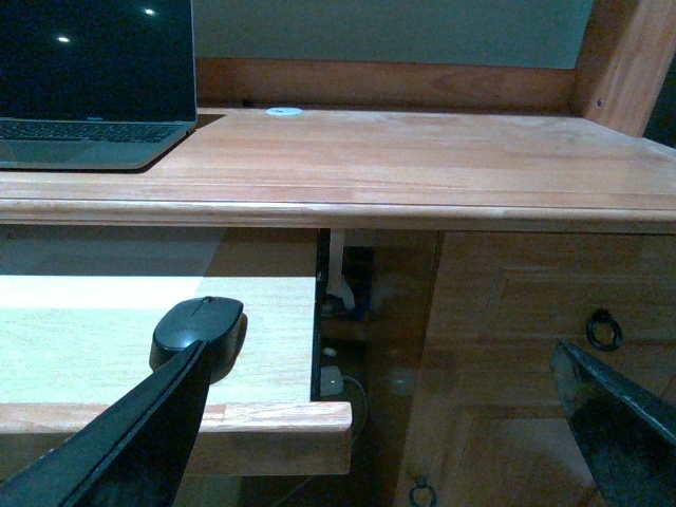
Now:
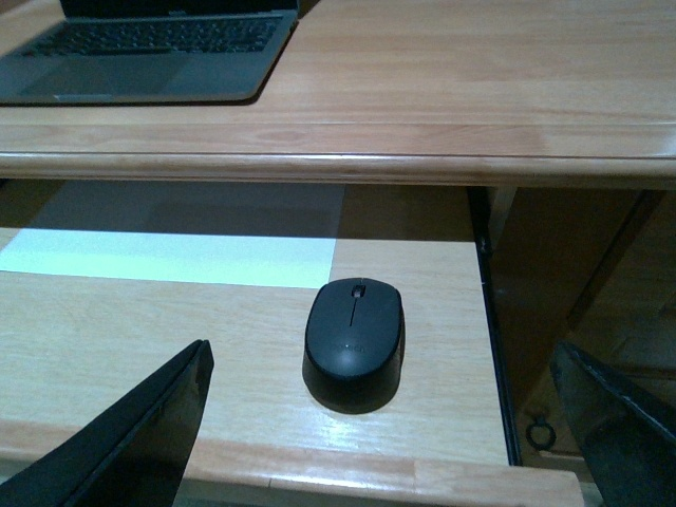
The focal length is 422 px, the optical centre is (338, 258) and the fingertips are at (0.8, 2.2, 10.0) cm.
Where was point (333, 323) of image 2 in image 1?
[179, 316]
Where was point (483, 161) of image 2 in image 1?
[307, 206]
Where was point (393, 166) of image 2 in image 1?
[241, 209]
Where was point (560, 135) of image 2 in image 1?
[365, 192]
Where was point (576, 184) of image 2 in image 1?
[378, 224]
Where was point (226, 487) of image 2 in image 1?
[57, 438]
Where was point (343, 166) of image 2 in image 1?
[203, 210]
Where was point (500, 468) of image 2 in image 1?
[294, 403]
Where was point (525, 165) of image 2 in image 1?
[336, 208]
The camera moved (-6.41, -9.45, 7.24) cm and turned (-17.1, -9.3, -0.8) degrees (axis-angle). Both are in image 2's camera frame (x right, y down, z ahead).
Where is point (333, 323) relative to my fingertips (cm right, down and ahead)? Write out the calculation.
In image 1: (179, 316)
Lens distortion: small
Without the rotation = (179, 316) rotated by (17.1, 9.3, 0.8) degrees = (253, 187)
Parallax in y = 187 − 323 = -136 px
Pixels from centre = 187 − 258 = -71 px
Depth = (focal length × move down − pixels from centre × move ahead) ÷ parallax = (422 × (-9.45) − (-71) × 7.24) ÷ (-136) = (-3987.9 − (-514.04)) ÷ (-136) = -3473.86 ÷ (-136) = 25.5 cm
Right of the camera = (x − centre x) × depth ÷ focal length = (333 − 338) × 25.5 ÷ 422 = -0.3 cm
Down from the camera = (y − centre y) × depth ÷ focal length = (323 − 258) × 25.5 ÷ 422 = 3.9 cm
From the fingertips = (right, down, depth) − fingertips = (-0.3, 3.9, 25.5) − (0.8, 2.2, 10.0) = (-1.1, 1.7, 15.5) cm
Between the fingers? no
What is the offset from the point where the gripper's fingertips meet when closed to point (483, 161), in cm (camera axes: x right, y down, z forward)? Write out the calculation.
In image 1: (307, 206)
Lens distortion: small
Without the rotation = (307, 206) rotated by (17.1, 9.3, 0.8) degrees = (378, 69)
Parallax in x = 378 − 483 = -105 px
Pixels from centre = 378 − 338 = 40 px
Depth = (focal length × move right − pixels from centre × move ahead) ÷ parallax = (422 × (-6.41) − 40 × 7.24) ÷ (-105) = (-2705.02 − 289.6) ÷ (-105) = -2994.62 ÷ (-105) = 28.5 cm
Right of the camera = (x − centre x) × depth ÷ focal length = (483 − 338) × 28.5 ÷ 422 = 9.8 cm
Down from the camera = (y − centre y) × depth ÷ focal length = (161 − 258) × 28.5 ÷ 422 = -6.6 cm
From the fingertips = (right, down, depth) − fingertips = (9.8, -6.6, 28.5) − (0.8, 2.2, 10.0) = (9.0, -8.8, 18.5) cm
Between the fingers? no
